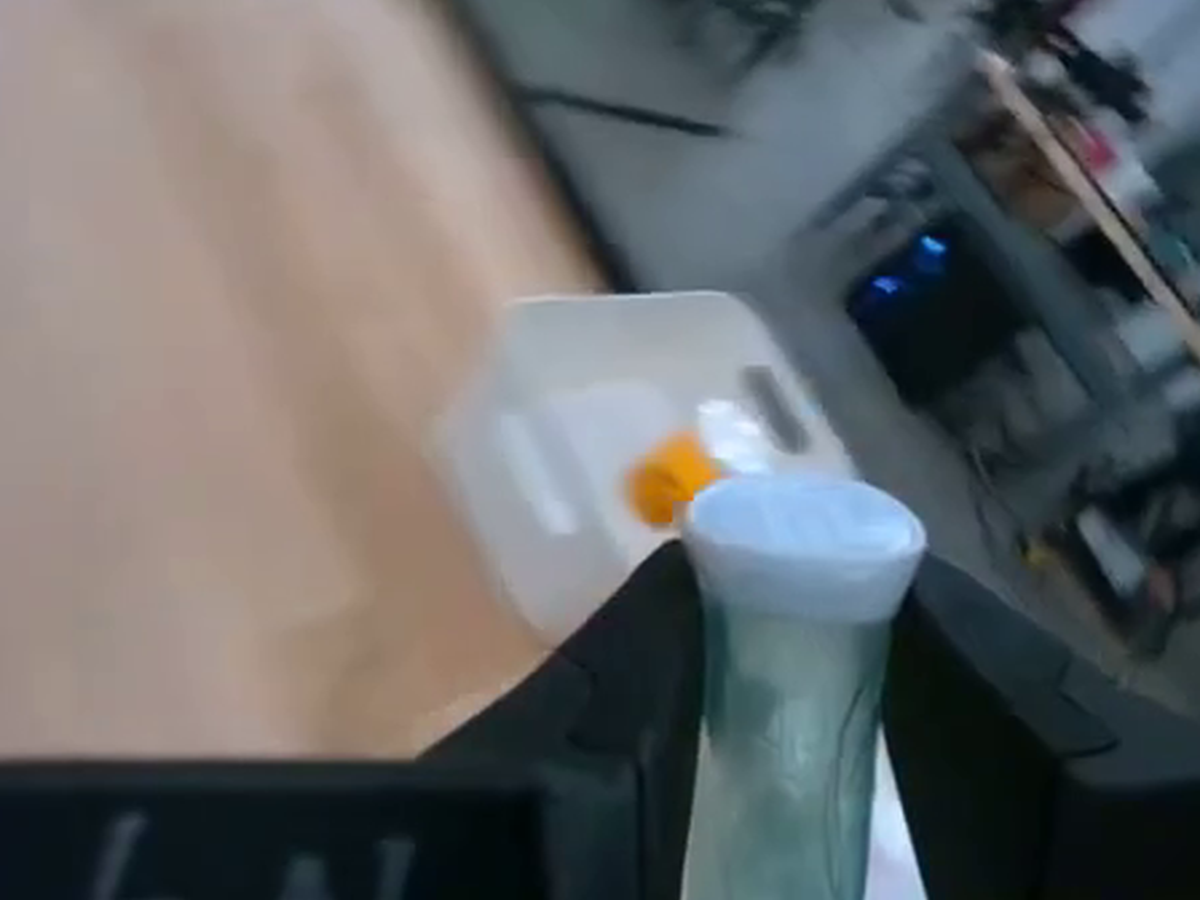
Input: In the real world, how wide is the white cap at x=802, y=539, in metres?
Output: 0.024 m.
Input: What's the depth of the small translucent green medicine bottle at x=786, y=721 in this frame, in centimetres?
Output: 8.9 cm.
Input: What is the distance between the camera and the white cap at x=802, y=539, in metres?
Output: 0.087 m.
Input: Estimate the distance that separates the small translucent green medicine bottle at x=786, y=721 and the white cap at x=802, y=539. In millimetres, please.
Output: 20 mm.
